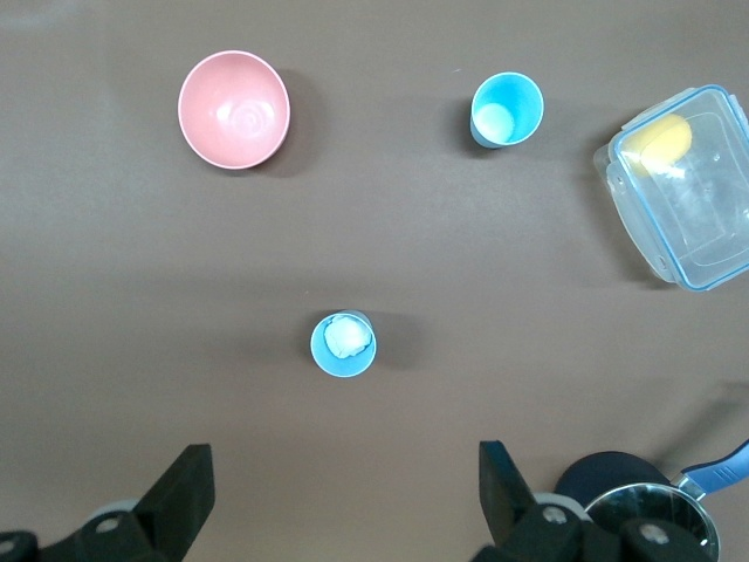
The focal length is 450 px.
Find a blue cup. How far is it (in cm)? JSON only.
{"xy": [508, 102], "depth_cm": 55.0}
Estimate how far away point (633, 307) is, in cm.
58.9
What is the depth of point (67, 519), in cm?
67.2
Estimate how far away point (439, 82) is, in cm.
56.8
